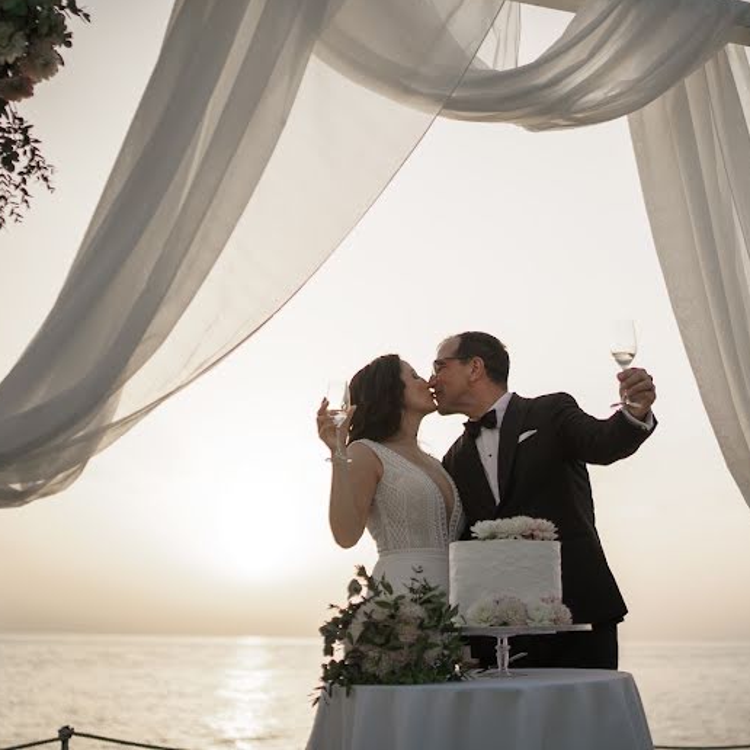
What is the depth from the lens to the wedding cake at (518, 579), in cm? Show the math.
Opposite edges: (448, 573), (561, 573)
Real size across the line of sight ≈ 28.6 cm
Apparent size = 561 - 448 = 113 px
Focal length ≈ 1180 px
Distance from the camera = focal length * real size / apparent size = 1180 * 28.6 / 113 = 298.7 cm
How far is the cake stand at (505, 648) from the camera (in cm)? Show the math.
Opposite edges: (461, 633), (592, 629)
Real size across the line of sight ≈ 32.6 cm
Apparent size = sqrt((592 - 461)^2 + (633 - 629)^2) = 131 px
Distance from the camera = focal length * real size / apparent size = 1180 * 32.6 / 131 = 293.6 cm
